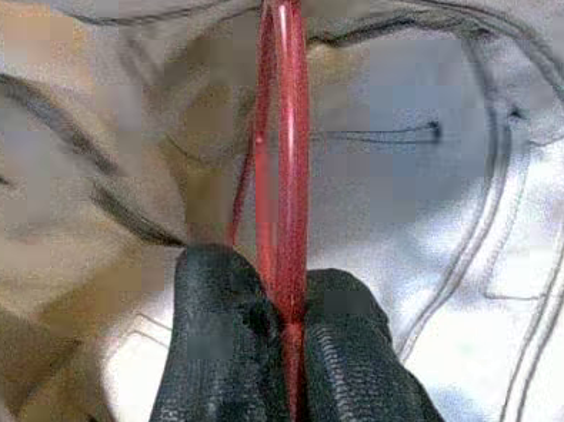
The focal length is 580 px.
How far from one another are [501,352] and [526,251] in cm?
4.1

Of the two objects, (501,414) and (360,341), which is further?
(501,414)

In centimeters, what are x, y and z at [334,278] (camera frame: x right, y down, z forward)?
(0.8, 1.0, 8.5)

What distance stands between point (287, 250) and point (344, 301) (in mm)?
10

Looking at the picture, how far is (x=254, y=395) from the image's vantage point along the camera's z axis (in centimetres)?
6.1

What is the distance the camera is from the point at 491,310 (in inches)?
7.67

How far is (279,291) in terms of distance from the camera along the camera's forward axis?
79 millimetres

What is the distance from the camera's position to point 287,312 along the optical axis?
77 mm

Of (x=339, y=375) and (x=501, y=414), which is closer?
(x=339, y=375)

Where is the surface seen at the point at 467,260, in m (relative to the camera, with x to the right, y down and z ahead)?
(0.066, 0.018, 0.212)

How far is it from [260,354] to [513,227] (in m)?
0.17

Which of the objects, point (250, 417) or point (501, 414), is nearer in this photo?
point (250, 417)

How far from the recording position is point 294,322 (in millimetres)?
77

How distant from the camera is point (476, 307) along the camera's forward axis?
198 mm

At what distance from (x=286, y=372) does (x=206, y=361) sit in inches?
0.46

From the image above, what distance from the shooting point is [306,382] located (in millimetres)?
70

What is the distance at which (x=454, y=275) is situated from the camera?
21.1 cm

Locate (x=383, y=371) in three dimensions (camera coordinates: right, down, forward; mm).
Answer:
(11, 18, 67)

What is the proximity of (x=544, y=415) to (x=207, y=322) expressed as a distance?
0.12 meters

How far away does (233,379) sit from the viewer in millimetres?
62
